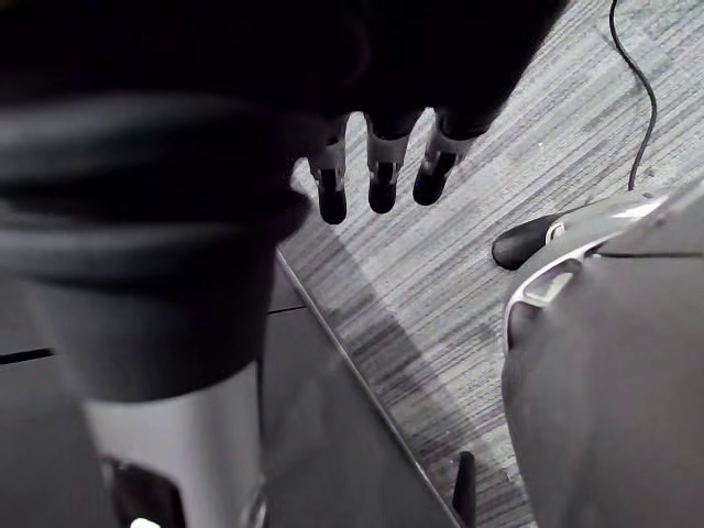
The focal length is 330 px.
| farther of the spot at [220, 439] and the spot at [583, 194] | spot at [583, 194] |
| the spot at [623, 343] distance to camera (cm) | 11 |
| the spot at [491, 430] depth (cm) | 57 |
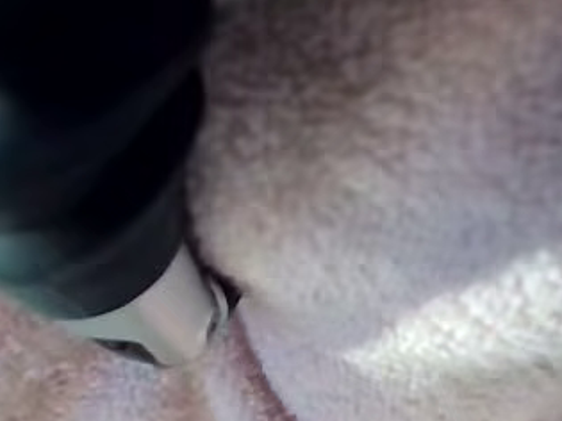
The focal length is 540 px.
| the spot at [207, 125] distance to camera (cm) | 8 |
| the spot at [57, 373] depth (cm) | 8 |
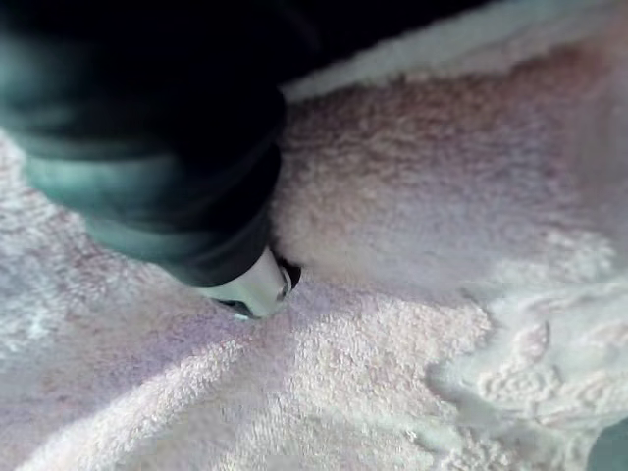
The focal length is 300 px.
| the spot at [317, 236] distance to camera (cm) | 8 |
| the spot at [26, 231] depth (cm) | 7 |
